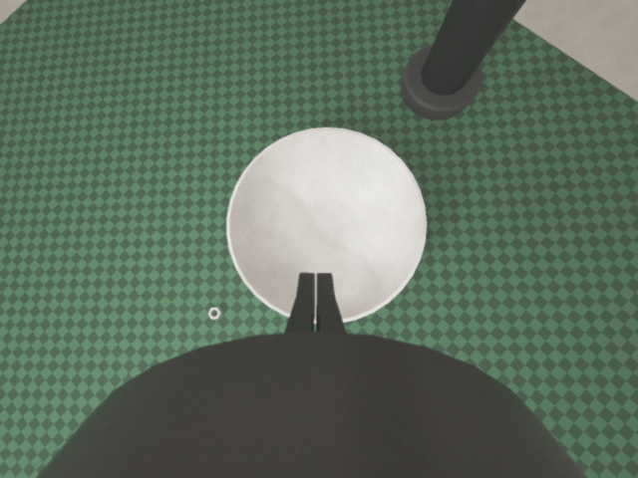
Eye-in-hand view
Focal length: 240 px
Prompt: Is it more than 70 centimetres from the camera to the bowl seen at column 327, row 220? Answer in JSON.
Response: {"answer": false}

Prompt: does the nut seen at column 218, row 313 exceed 40 centimetres in distance from the camera
Answer in JSON.
Response: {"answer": false}

Prompt: In this picture, how far from the camera is the spot at column 159, row 175, in centimeters? Answer in JSON.
Response: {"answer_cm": 31.5}

Prompt: How far do you reckon the bowl seen at column 327, row 220 is from the nut seen at column 218, row 313, in centimeters? Answer in JSON.
Response: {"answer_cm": 16.7}

Prompt: Guess how far the spot at column 49, row 322 is from the lens. Report lengths in centimeters. Answer in JSON.
Response: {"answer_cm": 30.0}

Prompt: How far does the camera sit from the spot at column 18, row 474, in centimeters? Answer in JSON.
Response: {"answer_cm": 28.0}

Prompt: need distance the spot at column 18, row 474 to the spot at column 236, row 144
Report lengths in centimeters. Answer in JSON.
Response: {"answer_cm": 46.6}

Prompt: Give the depth of the spot at column 236, row 144 relative to the camera. Report lengths in centimeters. Answer in JSON.
Response: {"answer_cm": 31.3}

